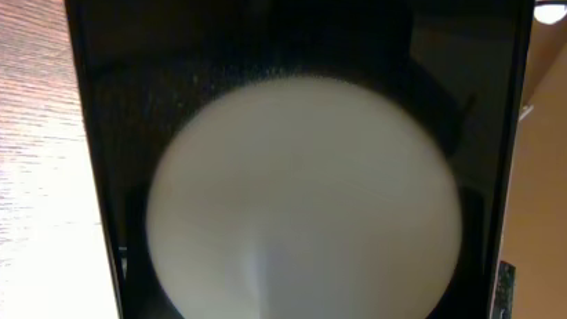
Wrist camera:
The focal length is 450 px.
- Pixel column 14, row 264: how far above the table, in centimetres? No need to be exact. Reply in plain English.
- Its height is 0 cm.
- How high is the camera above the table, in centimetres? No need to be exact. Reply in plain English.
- The camera is at 19 cm.
